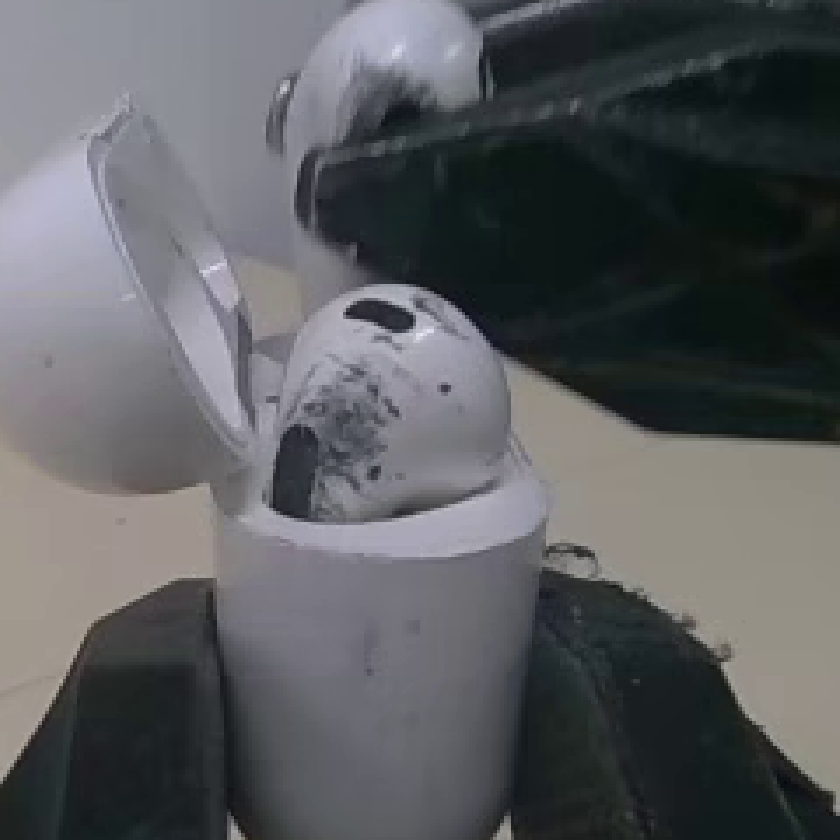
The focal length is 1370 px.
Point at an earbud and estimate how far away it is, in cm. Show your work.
Location: (397, 386)
Opposite edges: (281, 404), (509, 404)
Apparent size = 509 − 281 = 228 px
True size ≈ 1.3 cm
Distance = focal length × true size / apparent size = 1370 × 1.3 / 228 = 7.8 cm
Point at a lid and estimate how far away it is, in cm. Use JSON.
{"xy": [99, 299], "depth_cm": 7.0}
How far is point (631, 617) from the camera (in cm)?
8.3
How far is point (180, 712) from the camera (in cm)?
7.3
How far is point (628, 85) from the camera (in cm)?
8.0
